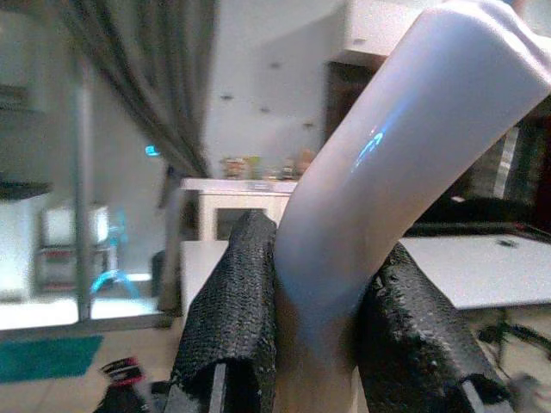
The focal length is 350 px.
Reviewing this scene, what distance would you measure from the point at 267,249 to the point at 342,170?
0.02 m

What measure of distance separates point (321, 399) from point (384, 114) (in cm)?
6.3

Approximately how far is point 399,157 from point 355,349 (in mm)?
42

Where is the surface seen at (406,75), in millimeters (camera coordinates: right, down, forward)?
(24, -23, 62)

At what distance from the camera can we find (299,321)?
71mm

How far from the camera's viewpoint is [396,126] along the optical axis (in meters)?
0.06

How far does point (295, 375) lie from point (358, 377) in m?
0.02

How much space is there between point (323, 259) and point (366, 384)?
0.084 feet

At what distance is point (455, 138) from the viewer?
62 millimetres

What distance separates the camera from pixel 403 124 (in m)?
0.06

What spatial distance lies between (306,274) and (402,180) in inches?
1.00

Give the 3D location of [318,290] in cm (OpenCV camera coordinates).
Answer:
(0.9, 1.7, 6.8)

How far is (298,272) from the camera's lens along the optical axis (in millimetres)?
68

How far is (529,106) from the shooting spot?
0.207ft

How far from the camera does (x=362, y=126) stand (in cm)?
6.5

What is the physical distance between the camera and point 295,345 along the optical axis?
0.07 meters

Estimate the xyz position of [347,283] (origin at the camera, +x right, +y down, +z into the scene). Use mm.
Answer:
(14, 15, 67)

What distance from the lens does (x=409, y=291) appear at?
0.202ft
